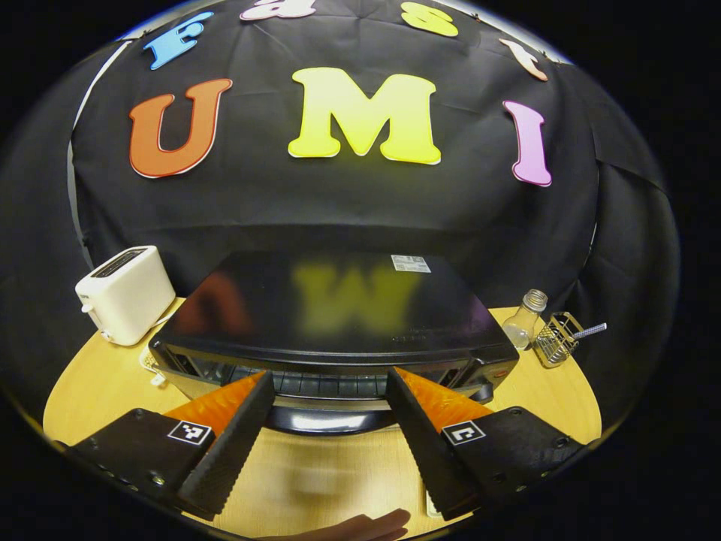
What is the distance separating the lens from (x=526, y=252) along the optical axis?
0.558 m

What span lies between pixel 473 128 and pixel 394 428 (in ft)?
2.122

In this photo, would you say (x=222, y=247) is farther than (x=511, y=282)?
No

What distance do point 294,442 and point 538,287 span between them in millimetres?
790

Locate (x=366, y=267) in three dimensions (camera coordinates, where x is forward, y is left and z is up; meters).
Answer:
(0.274, -0.007, 0.004)

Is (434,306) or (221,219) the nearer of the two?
(434,306)

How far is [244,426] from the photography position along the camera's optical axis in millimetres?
78

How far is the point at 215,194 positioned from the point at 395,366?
49.5 centimetres

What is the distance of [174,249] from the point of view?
1.467 ft

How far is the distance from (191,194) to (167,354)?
1.427 ft

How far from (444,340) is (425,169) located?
41.3 centimetres

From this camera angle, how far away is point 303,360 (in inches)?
5.70

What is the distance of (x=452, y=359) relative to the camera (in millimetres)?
154

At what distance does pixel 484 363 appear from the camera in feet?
0.501

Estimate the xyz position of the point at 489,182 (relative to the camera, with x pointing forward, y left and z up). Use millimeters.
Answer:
(468, -305, 229)

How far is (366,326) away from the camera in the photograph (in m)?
0.182

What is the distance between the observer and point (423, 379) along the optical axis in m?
0.128

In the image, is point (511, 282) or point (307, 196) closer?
point (307, 196)

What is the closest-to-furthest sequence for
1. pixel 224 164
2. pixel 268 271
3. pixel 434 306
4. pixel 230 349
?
pixel 230 349 < pixel 434 306 < pixel 268 271 < pixel 224 164

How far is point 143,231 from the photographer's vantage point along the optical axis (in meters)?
0.411

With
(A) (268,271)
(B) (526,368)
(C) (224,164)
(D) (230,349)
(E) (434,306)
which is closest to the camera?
(D) (230,349)

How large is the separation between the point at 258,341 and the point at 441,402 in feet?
0.419

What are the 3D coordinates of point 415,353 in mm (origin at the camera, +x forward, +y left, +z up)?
(158, -40, -66)
